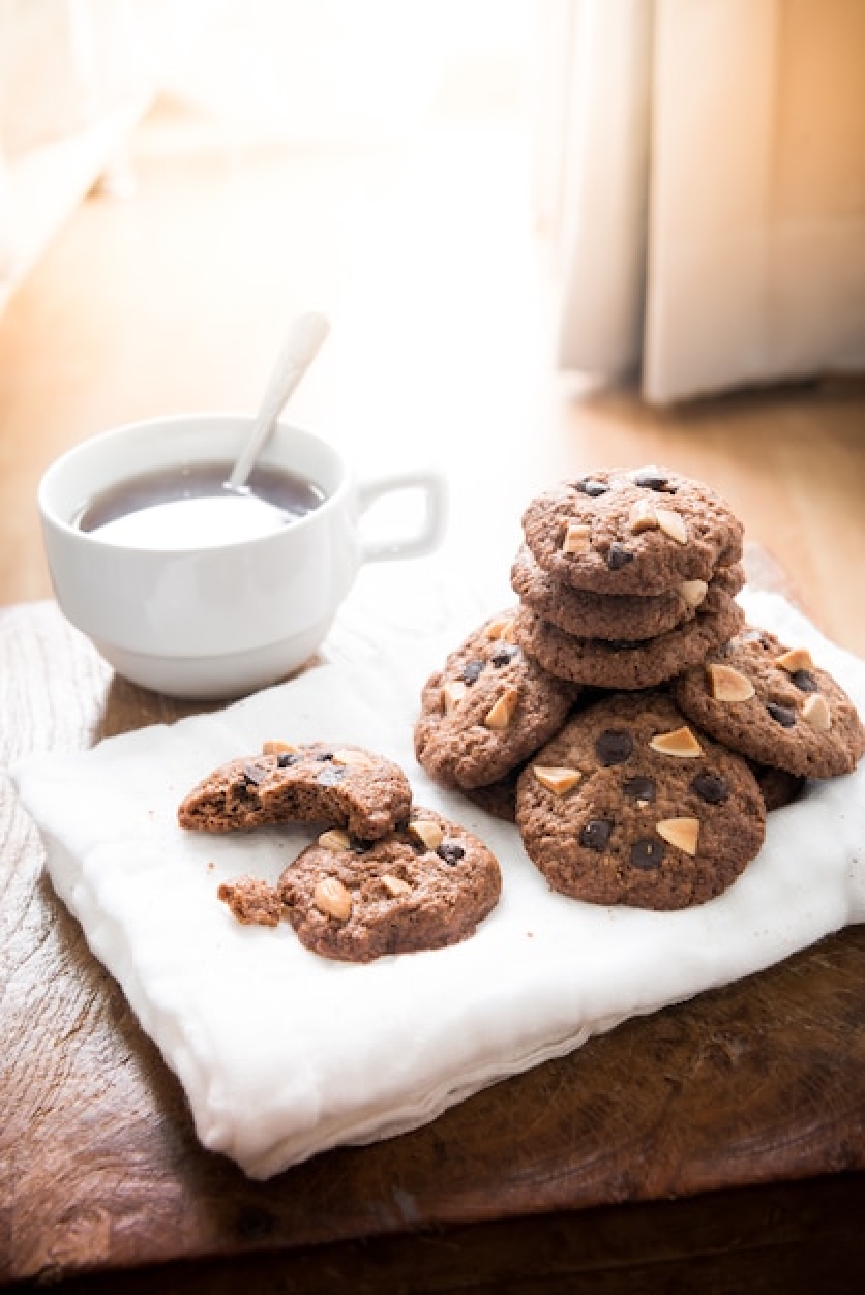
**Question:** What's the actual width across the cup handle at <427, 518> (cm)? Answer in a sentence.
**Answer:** My estimate is 3 centimetres.

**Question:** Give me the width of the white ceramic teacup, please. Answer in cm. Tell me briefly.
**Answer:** The white ceramic teacup: about 11 centimetres.

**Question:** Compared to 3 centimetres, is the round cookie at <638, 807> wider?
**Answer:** Yes.

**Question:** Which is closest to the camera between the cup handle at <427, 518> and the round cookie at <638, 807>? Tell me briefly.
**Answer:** Closer: the round cookie

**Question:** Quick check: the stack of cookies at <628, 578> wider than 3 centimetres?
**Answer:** Yes.

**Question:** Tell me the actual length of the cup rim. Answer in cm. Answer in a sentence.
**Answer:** My estimate is 9 centimetres.

